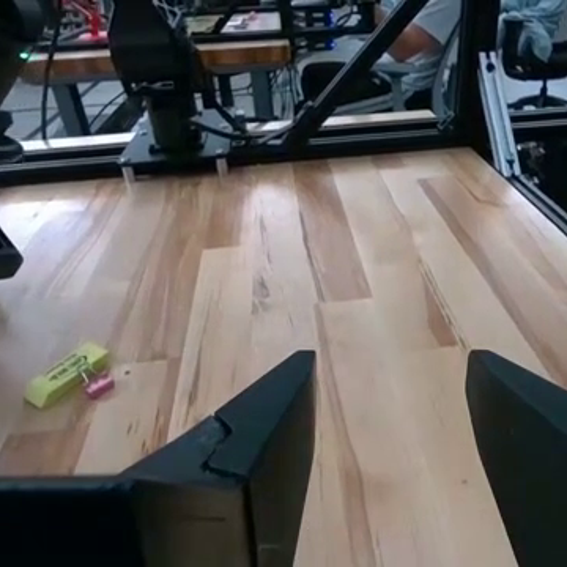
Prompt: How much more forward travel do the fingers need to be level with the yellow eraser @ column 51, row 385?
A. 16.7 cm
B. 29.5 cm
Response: A.

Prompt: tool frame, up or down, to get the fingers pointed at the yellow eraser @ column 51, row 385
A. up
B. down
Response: B.

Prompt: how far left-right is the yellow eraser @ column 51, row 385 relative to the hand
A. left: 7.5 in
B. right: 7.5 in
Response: A.

